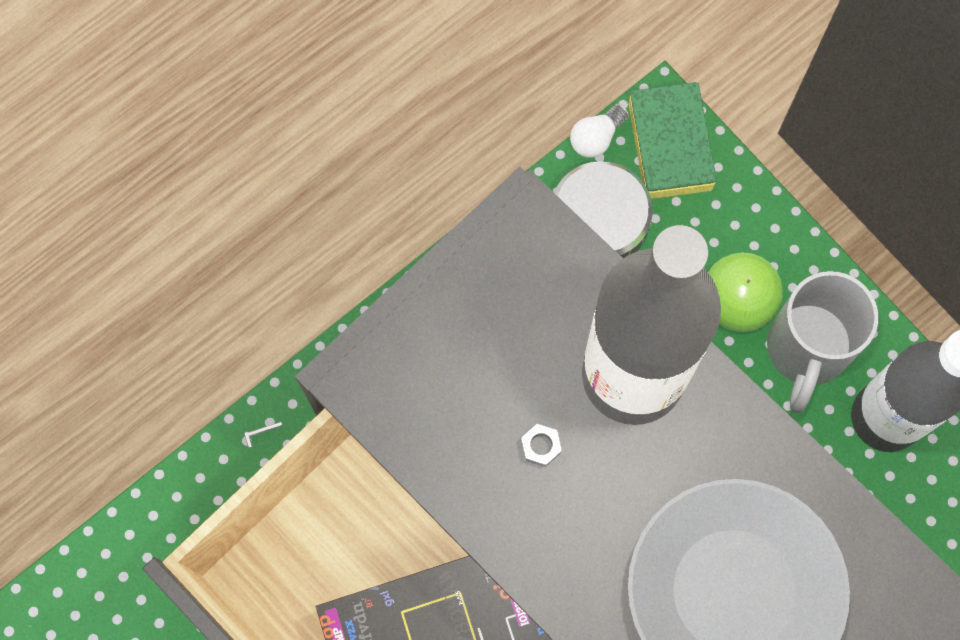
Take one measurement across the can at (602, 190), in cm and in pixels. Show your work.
Real size ≈ 8.1 cm
Endpoints: (577, 167), (647, 233)
Apparent size = √((647 − 577)² + (233 − 167)²) = 96 px
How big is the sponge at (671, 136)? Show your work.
Real size ≈ 9.6 cm
Endpoints: (663, 86), (681, 194)
Apparent size = √((681 − 663)² + (194 − 86)²) = 109 px
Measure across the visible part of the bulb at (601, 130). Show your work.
Real size ≈ 5.4 cm
Endpoints: (573, 145), (627, 118)
Apparent size = √((627 − 573)² + (145 − 118)²) = 60 px
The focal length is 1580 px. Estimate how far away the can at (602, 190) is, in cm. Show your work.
Distance from the camera = focal length × real size / apparent size = 1580 × 8.1 / 96 = 133.3 cm
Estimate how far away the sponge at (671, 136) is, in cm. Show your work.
Distance from the camera = focal length × real size / apparent size = 1580 × 9.6 / 109 = 139.2 cm
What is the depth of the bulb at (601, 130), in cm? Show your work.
Distance from the camera = focal length × real size / apparent size = 1580 × 5.4 / 60 = 142.2 cm
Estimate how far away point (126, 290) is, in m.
2.07
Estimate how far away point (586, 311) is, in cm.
116.8
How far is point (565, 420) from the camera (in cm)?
114.7
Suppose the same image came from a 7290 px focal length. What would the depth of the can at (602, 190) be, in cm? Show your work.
Distance from the camera = focal length × real size / apparent size = 7290 × 8.1 / 96 = 615.1 cm
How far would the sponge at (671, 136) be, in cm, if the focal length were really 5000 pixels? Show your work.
Distance from the camera = focal length × real size / apparent size = 5000 × 9.6 / 109 = 440.4 cm
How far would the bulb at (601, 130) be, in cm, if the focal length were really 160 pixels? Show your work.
Distance from the camera = focal length × real size / apparent size = 160 × 5.4 / 60 = 14.4 cm
